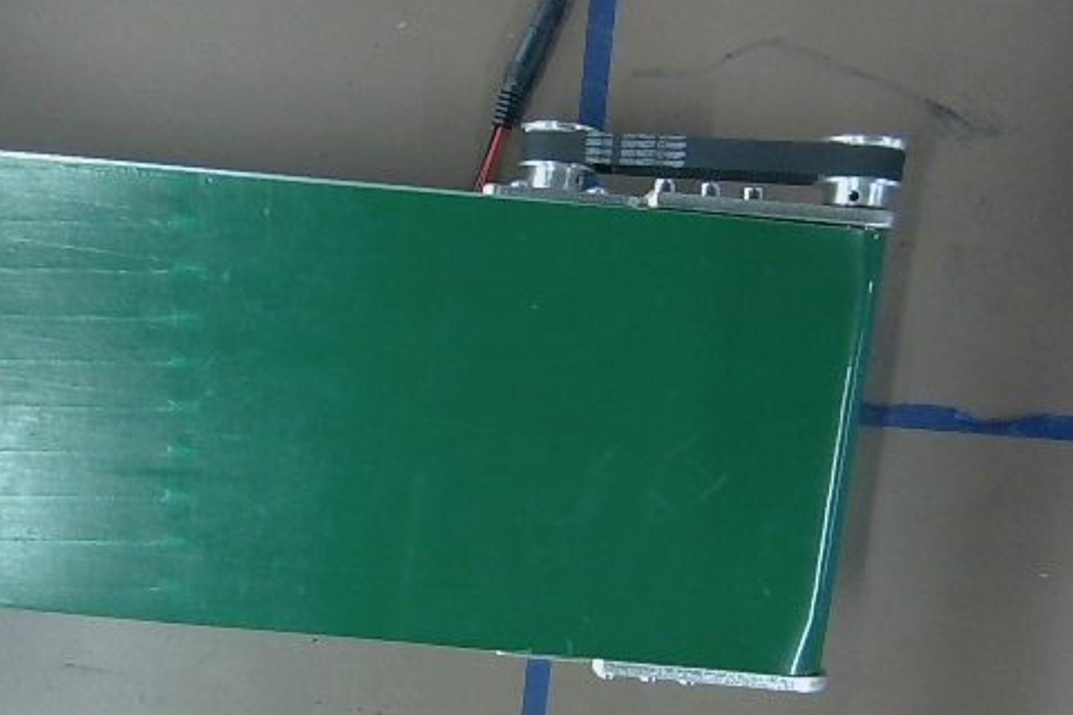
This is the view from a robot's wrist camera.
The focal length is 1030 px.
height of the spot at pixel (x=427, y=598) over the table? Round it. Relative to the table, the height of the spot at pixel (x=427, y=598) is 0.07m.
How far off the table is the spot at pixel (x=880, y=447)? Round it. Relative to the table, the height of the spot at pixel (x=880, y=447) is 0.00m.
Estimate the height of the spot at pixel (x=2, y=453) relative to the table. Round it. Relative to the table, the height of the spot at pixel (x=2, y=453) is 0.06m.
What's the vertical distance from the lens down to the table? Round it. The camera is 0.41m above the table.
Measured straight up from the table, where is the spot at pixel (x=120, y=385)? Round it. Relative to the table, the height of the spot at pixel (x=120, y=385) is 0.06m.
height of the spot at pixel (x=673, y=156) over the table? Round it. The spot at pixel (x=673, y=156) is 0.05m above the table.
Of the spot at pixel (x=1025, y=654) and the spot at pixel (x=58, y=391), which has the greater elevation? Of the spot at pixel (x=1025, y=654) and the spot at pixel (x=58, y=391), the spot at pixel (x=58, y=391) is higher.
